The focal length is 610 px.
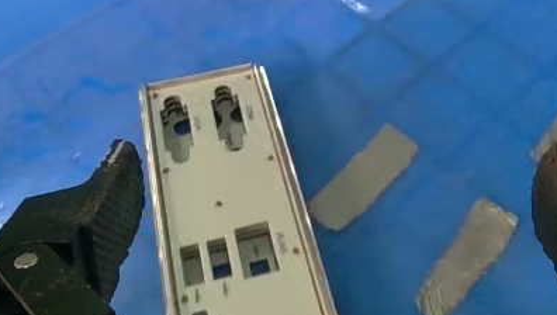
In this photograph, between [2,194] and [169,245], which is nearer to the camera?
[169,245]

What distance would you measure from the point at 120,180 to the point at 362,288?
0.094 metres

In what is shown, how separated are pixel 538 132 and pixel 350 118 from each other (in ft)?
0.235

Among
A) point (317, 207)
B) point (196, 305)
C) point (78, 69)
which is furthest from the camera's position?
point (78, 69)

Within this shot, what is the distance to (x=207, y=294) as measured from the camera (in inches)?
7.21

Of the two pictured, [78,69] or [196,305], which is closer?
[196,305]

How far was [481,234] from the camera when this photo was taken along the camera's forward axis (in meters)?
0.206

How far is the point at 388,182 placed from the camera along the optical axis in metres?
0.223

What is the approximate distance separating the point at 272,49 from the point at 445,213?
0.106m

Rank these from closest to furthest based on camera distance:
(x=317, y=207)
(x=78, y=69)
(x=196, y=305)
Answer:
(x=196, y=305), (x=317, y=207), (x=78, y=69)

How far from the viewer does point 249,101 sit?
0.225 metres

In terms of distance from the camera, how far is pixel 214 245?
0.194m

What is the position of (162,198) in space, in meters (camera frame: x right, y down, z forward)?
(-0.038, 0.013, 0.203)

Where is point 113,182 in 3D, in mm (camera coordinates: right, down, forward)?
(-37, 5, 138)

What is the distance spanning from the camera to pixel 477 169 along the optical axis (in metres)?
0.222

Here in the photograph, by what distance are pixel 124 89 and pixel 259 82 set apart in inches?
2.64

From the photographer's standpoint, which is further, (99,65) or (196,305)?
(99,65)

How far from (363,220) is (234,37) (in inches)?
4.28

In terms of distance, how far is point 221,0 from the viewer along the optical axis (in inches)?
11.36

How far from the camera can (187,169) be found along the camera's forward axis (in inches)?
8.28

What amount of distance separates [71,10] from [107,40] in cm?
2.3

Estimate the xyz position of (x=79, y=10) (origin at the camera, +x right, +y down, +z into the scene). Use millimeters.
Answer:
(-92, -69, 286)

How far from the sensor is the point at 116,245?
0.137 m
